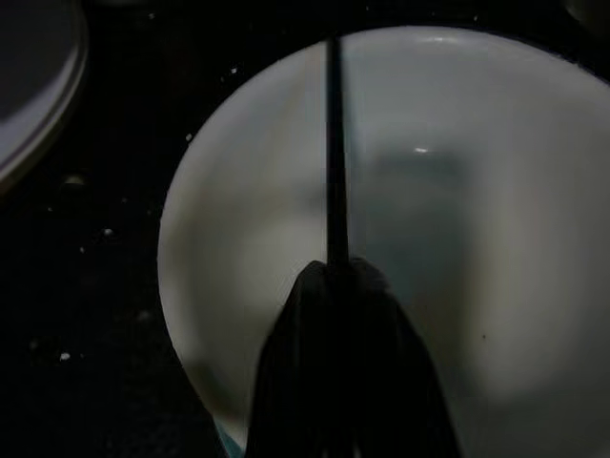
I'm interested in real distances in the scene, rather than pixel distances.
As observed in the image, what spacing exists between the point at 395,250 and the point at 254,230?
0.06 metres

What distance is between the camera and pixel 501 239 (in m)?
0.15

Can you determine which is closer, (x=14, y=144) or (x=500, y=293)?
(x=500, y=293)

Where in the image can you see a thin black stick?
(334, 143)

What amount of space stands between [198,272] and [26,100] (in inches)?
6.92

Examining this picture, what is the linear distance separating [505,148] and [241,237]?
0.10 meters

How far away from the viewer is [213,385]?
0.10 m

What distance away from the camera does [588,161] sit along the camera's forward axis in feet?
0.41

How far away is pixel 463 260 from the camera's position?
146 millimetres

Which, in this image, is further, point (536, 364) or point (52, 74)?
point (52, 74)

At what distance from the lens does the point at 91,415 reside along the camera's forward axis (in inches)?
6.01

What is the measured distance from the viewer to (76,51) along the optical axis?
0.766 ft

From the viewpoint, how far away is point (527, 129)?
136 millimetres

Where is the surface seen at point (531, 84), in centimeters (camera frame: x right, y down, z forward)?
(7.8, -4.8, 13.2)

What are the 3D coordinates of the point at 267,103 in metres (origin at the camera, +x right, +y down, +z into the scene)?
(-0.015, -0.045, 0.144)

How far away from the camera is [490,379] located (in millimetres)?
127

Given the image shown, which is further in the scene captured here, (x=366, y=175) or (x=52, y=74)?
(x=52, y=74)

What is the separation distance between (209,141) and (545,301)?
0.428 ft
